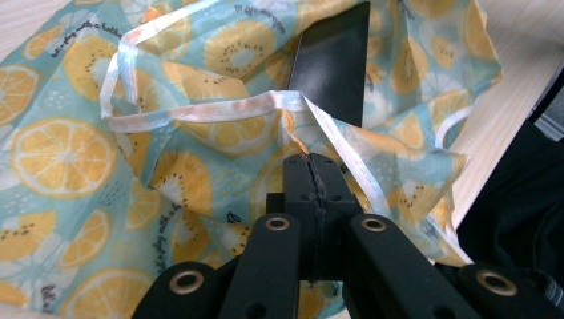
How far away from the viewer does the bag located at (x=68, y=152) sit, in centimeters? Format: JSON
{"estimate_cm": 17.9}
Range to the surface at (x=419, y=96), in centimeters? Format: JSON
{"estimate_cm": 22.2}
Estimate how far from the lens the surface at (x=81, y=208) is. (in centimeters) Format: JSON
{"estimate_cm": 17.1}
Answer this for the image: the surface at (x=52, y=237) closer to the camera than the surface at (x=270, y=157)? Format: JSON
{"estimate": false}
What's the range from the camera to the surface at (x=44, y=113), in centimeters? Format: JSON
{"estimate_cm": 18.2}
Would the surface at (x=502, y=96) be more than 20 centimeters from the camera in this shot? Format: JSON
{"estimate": true}
